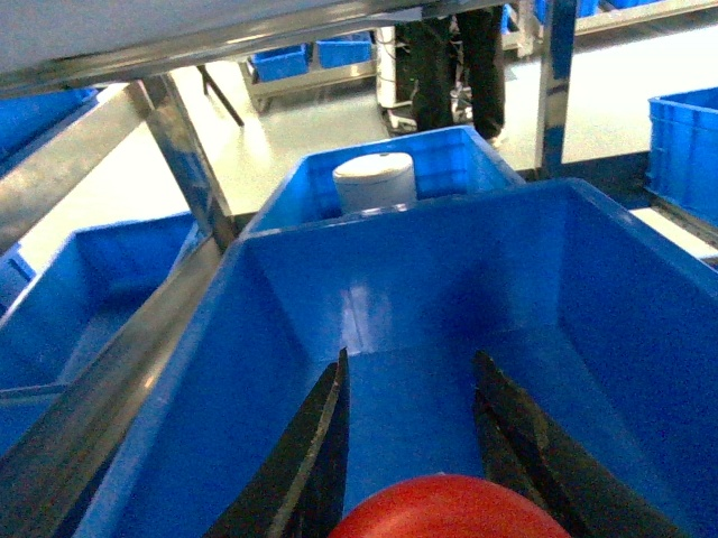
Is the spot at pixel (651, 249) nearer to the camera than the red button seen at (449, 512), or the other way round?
The red button seen at (449, 512).
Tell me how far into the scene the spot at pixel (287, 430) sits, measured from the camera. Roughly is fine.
~77 mm.
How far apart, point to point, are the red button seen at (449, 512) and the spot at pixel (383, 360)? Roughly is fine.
~464 mm.
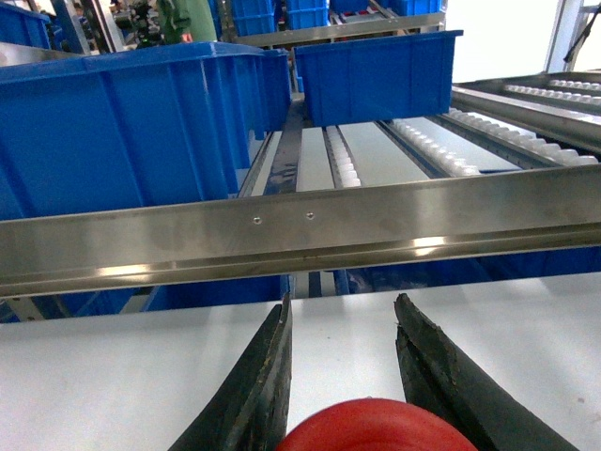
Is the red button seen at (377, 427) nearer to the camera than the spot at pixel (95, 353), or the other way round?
The red button seen at (377, 427).
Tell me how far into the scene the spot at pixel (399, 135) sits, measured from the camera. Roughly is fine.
~766 mm.
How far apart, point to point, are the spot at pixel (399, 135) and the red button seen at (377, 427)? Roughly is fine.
~759 mm.
